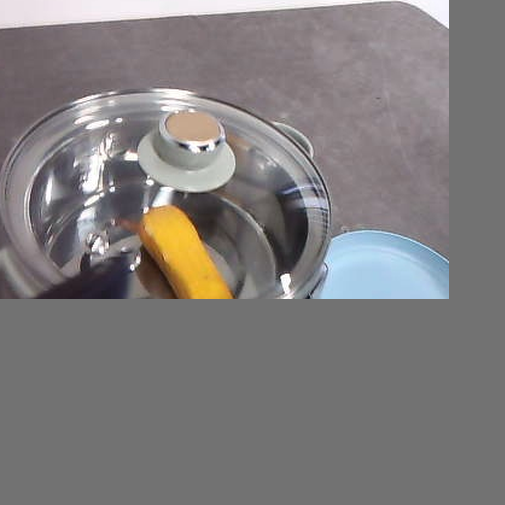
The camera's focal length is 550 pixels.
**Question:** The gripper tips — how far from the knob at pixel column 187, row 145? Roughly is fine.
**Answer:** 255 millimetres from the fingertips.

